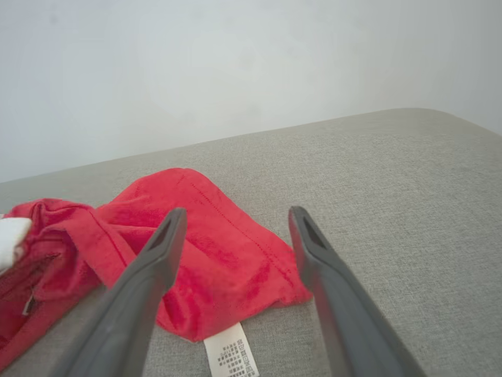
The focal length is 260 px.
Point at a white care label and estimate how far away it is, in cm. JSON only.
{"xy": [228, 350], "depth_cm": 15.8}
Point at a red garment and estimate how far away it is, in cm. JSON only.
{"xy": [238, 279], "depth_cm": 17.9}
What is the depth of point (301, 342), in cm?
15.5
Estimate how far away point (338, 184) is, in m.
0.267
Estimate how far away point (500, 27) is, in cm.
50.5
